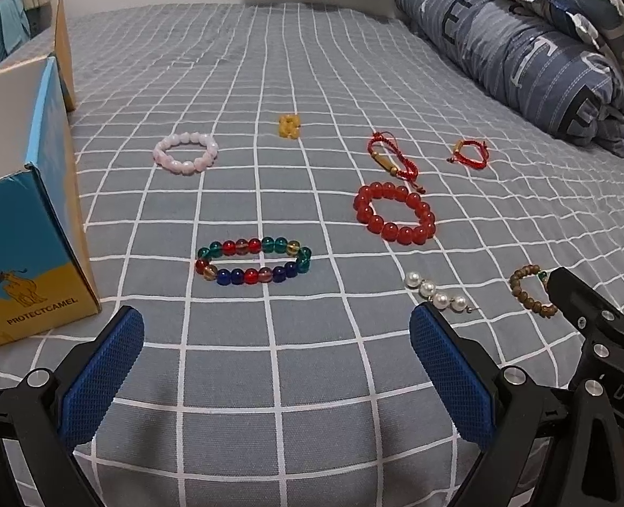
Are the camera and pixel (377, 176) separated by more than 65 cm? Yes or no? No.
